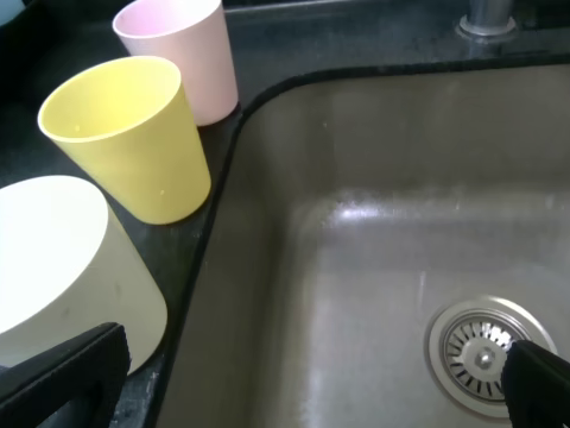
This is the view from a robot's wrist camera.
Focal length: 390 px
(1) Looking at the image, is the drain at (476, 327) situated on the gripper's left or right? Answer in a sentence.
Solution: To center on the drain, the arm must translate right.
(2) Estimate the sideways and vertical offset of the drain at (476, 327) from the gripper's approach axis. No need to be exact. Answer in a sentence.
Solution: The sideways and vertical offset from the gripper's axis to the drain at (476, 327) is 16 cm to the right and 21 cm down.
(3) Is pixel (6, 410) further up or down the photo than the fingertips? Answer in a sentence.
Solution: Pixel (6, 410) is further down in the photo.
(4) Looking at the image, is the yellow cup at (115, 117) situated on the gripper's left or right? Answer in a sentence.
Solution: To center on the yellow cup at (115, 117), the arm must translate left.
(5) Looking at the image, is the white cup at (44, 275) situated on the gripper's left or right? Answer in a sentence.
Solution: To center on the white cup at (44, 275), the arm must translate left.
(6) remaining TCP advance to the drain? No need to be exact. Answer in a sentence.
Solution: Measured along the approach axis, the fingertips are short of the drain by 22 cm.
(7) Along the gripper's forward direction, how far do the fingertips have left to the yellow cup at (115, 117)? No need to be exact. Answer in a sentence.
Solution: To be level with the yellow cup at (115, 117), the gripper must still advance 17 cm.
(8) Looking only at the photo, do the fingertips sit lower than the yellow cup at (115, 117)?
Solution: Yes.
